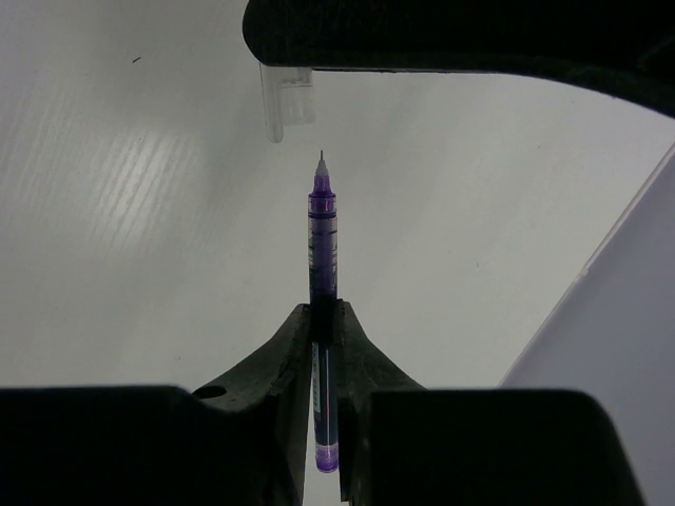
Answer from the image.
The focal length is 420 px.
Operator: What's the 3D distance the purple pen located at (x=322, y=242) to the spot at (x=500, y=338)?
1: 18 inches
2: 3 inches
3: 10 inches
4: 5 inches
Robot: 1
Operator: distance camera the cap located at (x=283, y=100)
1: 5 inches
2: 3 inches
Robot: 1
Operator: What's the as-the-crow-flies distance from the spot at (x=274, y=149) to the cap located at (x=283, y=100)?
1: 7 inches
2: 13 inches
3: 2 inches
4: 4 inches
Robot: 1
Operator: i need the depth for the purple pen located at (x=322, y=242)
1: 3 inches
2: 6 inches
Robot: 2
